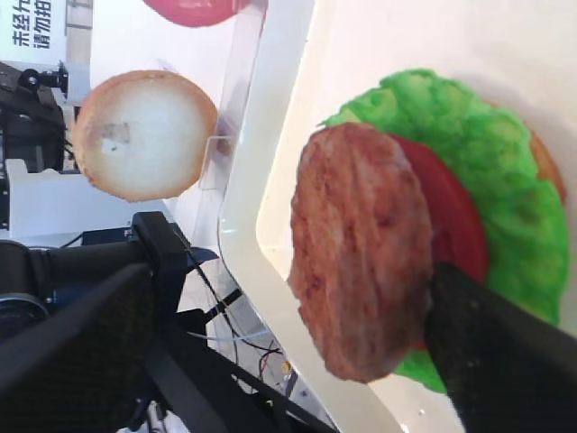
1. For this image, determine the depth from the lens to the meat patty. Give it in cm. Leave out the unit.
12.3
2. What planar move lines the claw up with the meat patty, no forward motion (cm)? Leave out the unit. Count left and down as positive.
(-2.0, -0.5)
